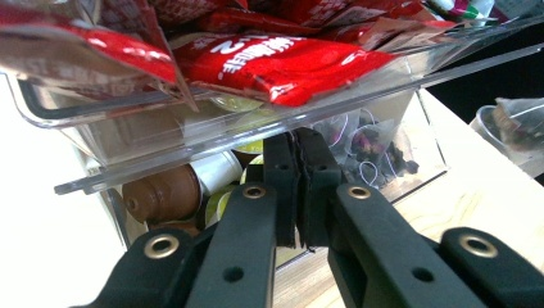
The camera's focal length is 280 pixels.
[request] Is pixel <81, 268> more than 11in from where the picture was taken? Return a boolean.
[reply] false
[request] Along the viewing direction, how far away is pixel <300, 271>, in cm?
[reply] I'd estimate 24.7cm.
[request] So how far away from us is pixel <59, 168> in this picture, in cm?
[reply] It's 26.0cm away.
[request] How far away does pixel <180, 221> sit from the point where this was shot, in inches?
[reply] 7.1in or so.
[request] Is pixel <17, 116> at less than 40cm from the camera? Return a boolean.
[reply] true
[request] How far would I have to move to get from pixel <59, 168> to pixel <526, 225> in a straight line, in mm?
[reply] approx 514mm
